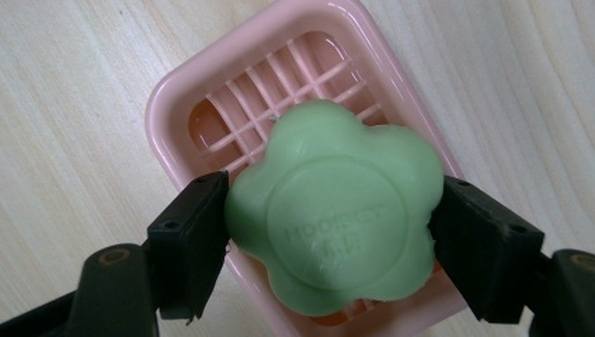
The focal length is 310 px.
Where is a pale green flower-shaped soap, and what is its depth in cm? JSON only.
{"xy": [331, 204], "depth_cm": 6.9}
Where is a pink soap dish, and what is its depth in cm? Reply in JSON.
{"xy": [309, 52], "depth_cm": 11.3}
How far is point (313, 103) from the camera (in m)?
0.073
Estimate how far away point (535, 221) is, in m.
0.133
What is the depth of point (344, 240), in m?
0.070
